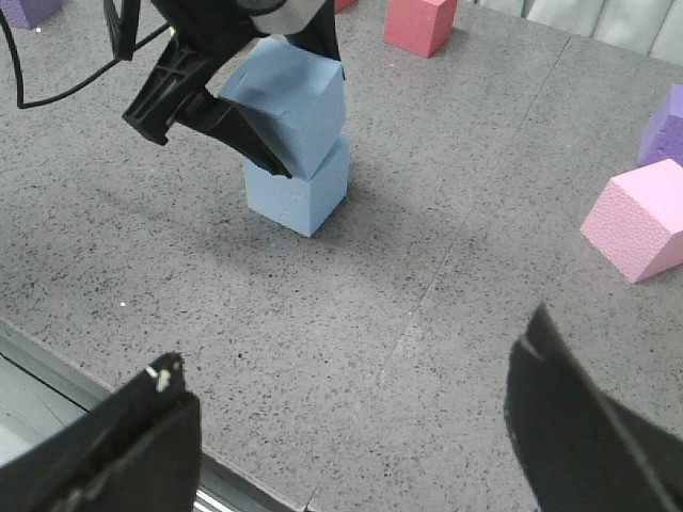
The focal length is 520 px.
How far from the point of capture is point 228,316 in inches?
14.36

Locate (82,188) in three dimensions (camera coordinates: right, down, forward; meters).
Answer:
(-0.210, -0.046, 0.435)

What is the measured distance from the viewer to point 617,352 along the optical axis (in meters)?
0.365

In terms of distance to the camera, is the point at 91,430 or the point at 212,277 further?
the point at 212,277

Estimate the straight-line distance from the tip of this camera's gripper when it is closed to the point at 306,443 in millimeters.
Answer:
215

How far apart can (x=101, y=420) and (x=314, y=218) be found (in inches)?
12.83

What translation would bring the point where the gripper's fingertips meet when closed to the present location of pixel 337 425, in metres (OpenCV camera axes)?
(-0.003, 0.078, 0.204)

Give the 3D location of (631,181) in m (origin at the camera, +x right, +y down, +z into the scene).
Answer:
(0.217, -0.046, 0.392)

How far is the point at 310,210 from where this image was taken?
15.43 inches

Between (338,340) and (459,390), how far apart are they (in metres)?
0.085

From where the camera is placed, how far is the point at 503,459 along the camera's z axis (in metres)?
0.313

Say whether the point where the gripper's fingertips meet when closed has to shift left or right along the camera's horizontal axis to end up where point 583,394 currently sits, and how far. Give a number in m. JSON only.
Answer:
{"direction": "right", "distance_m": 0.038}

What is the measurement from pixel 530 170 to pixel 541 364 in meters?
0.419

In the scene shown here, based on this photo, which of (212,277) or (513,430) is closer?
(513,430)

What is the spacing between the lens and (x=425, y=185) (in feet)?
1.520

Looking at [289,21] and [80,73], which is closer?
[289,21]

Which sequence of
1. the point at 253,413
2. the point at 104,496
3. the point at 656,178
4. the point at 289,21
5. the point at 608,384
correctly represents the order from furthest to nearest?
the point at 656,178, the point at 608,384, the point at 253,413, the point at 289,21, the point at 104,496

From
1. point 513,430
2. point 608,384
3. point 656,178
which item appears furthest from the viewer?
point 656,178

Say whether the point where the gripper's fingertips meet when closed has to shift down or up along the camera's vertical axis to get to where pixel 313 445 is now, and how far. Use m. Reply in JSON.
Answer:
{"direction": "down", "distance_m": 0.087}

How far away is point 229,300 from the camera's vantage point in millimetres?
373

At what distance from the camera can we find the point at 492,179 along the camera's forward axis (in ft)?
1.553

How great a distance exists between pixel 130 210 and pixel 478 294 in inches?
10.98

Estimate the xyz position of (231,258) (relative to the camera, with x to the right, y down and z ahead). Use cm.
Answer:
(-8.1, 1.1, 39.7)

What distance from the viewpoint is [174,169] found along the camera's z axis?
1.496 feet

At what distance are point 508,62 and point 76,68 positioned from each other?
0.467 meters

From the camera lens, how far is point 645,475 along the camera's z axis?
0.067 m

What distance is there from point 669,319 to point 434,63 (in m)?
0.356
